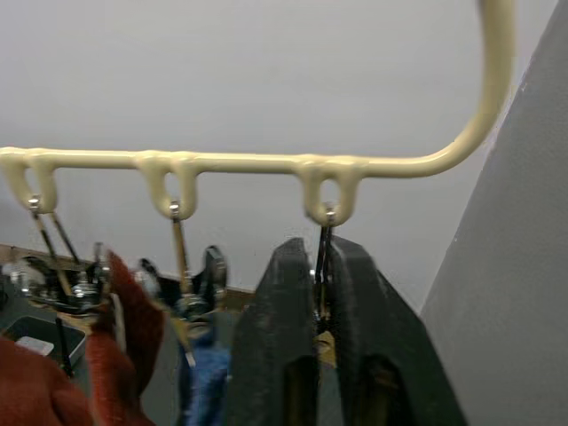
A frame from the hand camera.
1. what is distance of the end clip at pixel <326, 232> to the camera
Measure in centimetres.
approx. 10 centimetres
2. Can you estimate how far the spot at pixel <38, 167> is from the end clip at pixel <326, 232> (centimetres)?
approx. 11 centimetres
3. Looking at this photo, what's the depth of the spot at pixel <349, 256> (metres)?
approx. 0.08 metres
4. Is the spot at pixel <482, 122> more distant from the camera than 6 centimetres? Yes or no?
yes
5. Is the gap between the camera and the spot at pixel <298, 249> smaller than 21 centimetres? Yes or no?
yes
